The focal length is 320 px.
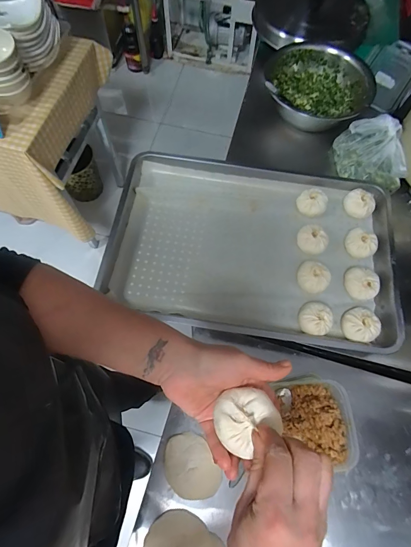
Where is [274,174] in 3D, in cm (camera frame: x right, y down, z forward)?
(16.5, -23.5, 75.3)

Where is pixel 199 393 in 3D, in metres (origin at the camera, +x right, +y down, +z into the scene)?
(-0.006, 0.126, 0.334)

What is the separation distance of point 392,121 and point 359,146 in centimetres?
8.2

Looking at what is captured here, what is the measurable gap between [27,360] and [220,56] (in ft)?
7.70

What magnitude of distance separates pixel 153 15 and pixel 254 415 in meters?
2.38

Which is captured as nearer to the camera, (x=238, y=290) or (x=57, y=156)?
(x=238, y=290)

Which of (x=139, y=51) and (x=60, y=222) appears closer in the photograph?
(x=60, y=222)

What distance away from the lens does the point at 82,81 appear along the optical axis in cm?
106.1

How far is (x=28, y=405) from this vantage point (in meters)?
0.26

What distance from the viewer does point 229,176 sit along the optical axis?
76.2cm

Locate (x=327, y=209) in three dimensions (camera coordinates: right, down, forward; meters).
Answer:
(0.286, -0.149, 0.744)

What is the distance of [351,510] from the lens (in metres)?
0.52

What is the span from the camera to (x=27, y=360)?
0.28 metres

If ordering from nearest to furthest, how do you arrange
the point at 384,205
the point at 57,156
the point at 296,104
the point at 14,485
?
the point at 14,485
the point at 384,205
the point at 296,104
the point at 57,156

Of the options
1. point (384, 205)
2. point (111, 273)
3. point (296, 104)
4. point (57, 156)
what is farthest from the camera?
point (57, 156)

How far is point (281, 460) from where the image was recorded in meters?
0.25

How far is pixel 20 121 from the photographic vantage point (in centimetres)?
92.9

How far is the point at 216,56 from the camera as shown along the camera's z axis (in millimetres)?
2058

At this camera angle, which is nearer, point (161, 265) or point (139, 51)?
point (161, 265)

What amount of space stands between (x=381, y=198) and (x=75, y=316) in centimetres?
70.6

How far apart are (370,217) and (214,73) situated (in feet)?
5.90

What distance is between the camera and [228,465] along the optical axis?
0.998 feet

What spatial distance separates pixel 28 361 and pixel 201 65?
7.581 feet
